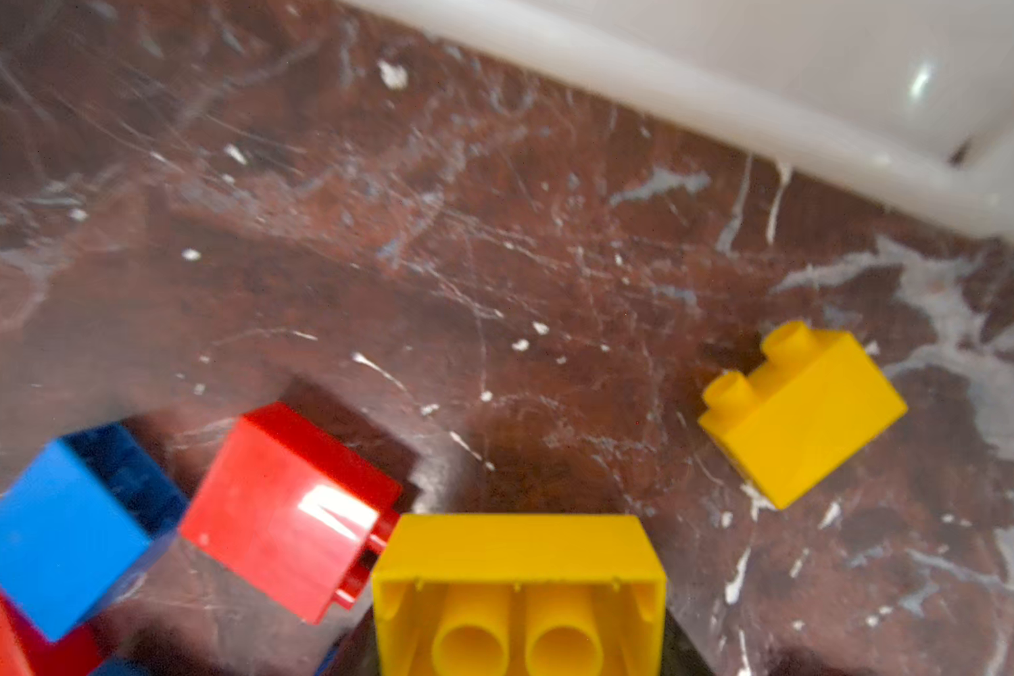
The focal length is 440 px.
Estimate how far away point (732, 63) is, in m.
0.066
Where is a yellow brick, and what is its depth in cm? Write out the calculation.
Pixel: (793, 417)
Endpoints: (731, 458), (864, 352)
Size in pixels = √((864 - 731)² + (458 - 352)²) = 170 px
Physical size ≈ 3.2 cm
Depth = focal length × physical size / size in pixels = 440 × 3.2 / 170 = 8.3 cm
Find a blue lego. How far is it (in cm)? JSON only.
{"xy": [78, 527], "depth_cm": 10.5}
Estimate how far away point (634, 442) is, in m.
0.109
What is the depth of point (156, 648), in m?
0.125
